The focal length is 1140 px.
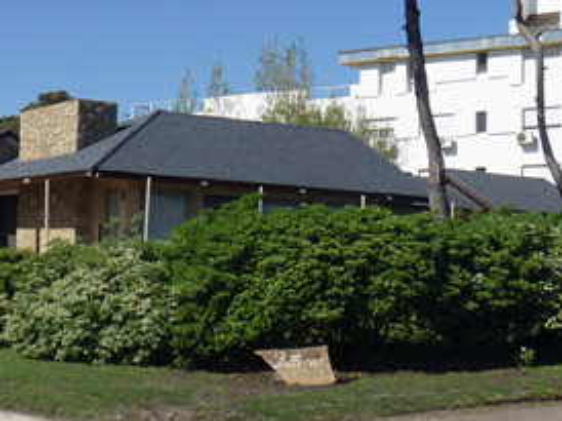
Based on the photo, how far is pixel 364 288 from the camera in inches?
643

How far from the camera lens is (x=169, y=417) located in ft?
44.1

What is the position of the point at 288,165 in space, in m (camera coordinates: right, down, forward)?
(0.20, -1.29, 32.75)

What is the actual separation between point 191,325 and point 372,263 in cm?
275

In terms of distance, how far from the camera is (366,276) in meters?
16.5

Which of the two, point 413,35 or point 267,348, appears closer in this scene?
point 267,348

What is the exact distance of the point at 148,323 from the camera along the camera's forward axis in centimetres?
1716

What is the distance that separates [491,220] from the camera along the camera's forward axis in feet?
60.3

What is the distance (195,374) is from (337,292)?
2.36m

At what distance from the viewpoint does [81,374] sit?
16082 mm

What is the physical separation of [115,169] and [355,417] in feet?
50.4

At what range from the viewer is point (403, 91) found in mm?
56131

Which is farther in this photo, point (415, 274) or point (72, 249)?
point (72, 249)

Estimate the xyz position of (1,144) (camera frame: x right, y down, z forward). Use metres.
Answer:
(-9.10, -2.13, 36.74)

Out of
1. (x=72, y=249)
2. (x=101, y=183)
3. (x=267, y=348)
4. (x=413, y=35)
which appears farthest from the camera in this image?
(x=101, y=183)

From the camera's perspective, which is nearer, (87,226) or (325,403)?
(325,403)

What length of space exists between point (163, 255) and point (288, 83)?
1401 inches

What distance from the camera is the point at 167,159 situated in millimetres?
30062

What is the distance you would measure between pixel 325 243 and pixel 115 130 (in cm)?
1693

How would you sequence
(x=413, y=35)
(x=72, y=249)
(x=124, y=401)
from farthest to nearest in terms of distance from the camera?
(x=413, y=35), (x=72, y=249), (x=124, y=401)

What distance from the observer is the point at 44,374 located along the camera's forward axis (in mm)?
16055

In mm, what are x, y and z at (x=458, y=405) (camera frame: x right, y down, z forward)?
(2304, 2539, 15020)

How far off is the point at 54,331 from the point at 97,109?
14.1 meters
